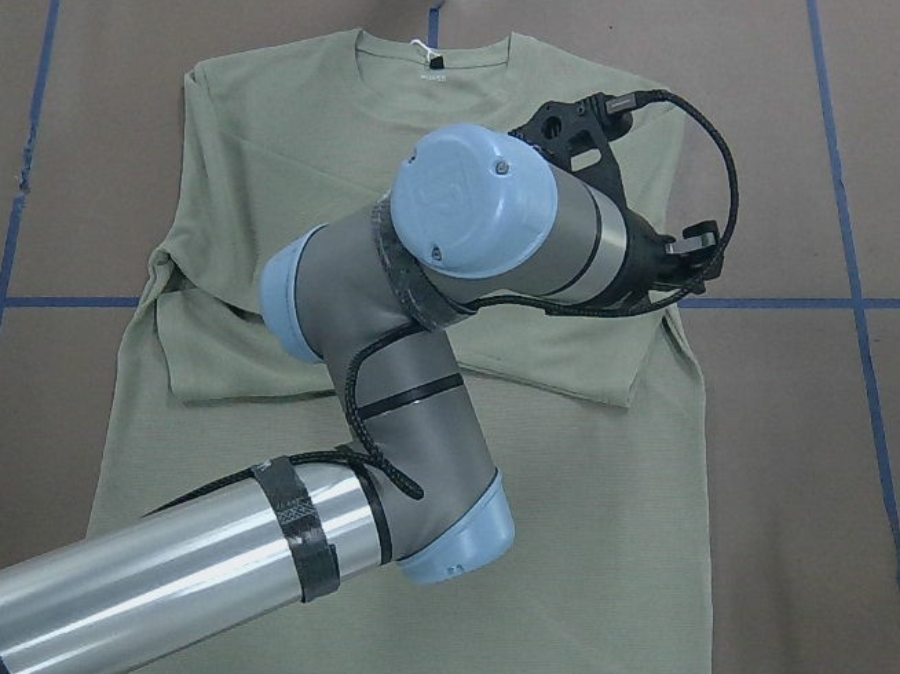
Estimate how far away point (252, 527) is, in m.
0.513
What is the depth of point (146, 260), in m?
0.907
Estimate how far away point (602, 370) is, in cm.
87.2
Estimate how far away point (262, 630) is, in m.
0.789
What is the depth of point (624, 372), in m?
0.874
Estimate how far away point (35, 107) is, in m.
0.973
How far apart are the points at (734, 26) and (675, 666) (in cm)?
67.3
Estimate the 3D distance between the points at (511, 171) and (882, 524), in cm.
53.3
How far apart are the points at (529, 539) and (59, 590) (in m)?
0.429
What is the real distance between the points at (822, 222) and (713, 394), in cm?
22.1
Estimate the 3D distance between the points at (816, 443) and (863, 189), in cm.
27.4
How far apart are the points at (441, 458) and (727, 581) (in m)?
0.366
